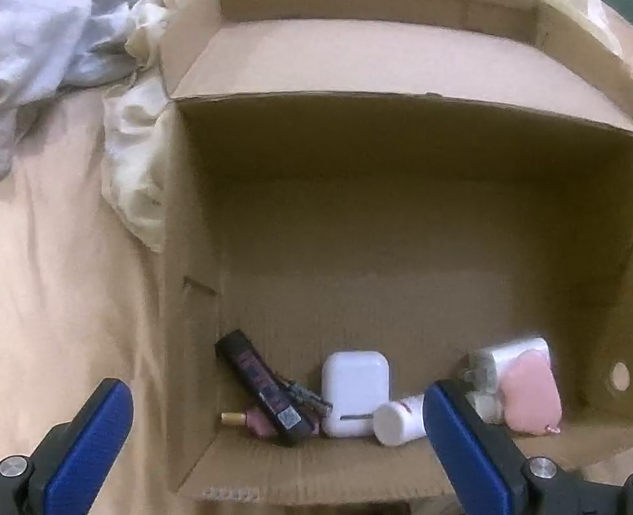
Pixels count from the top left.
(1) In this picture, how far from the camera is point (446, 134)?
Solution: 0.210 metres.
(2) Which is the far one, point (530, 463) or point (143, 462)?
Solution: Point (143, 462).
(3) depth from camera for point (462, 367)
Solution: 0.254 metres.
